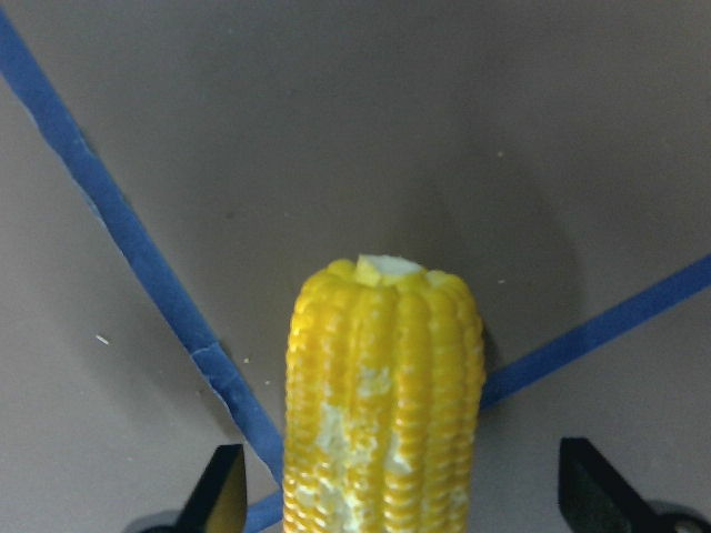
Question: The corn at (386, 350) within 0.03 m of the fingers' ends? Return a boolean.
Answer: False

